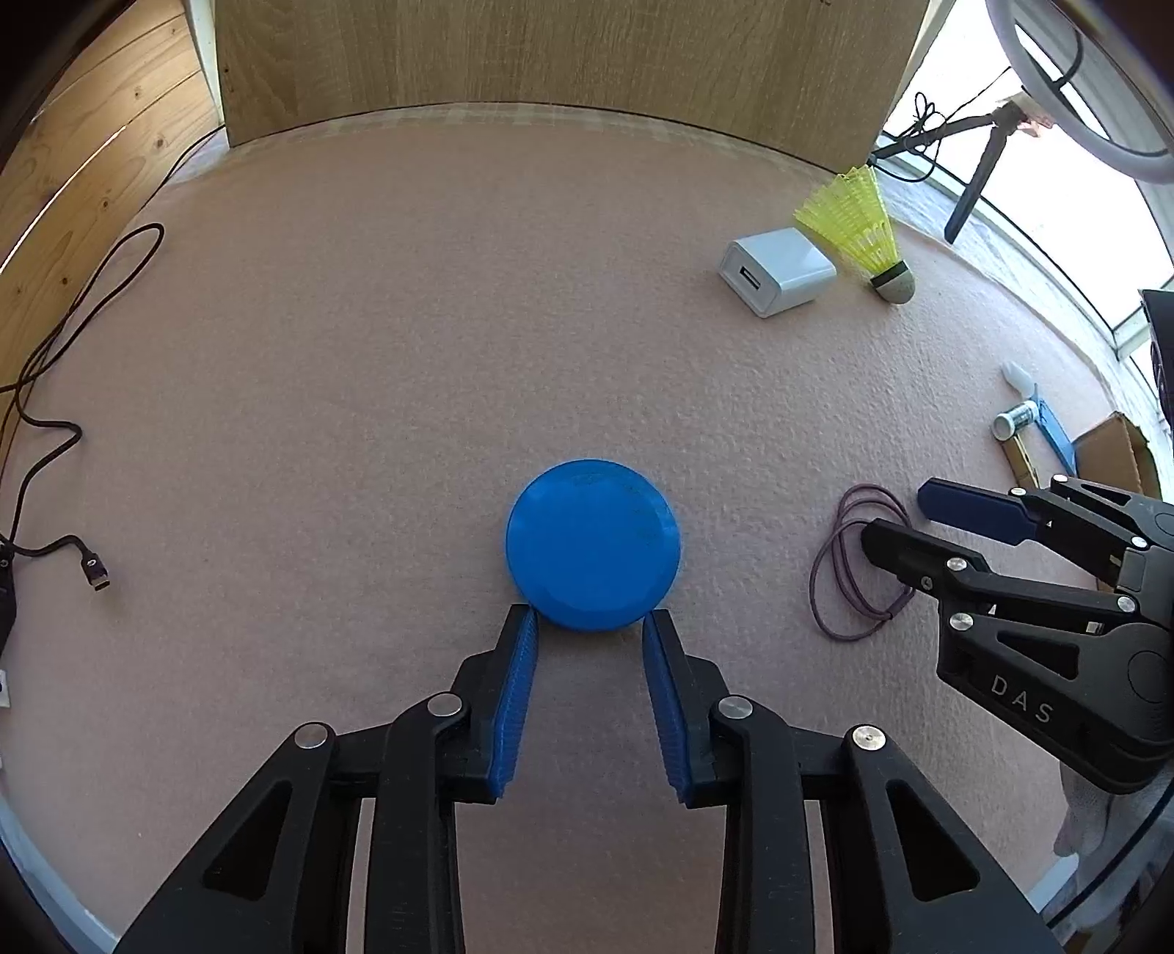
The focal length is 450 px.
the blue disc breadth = 5 cm
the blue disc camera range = 12 cm
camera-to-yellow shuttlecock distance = 18 cm
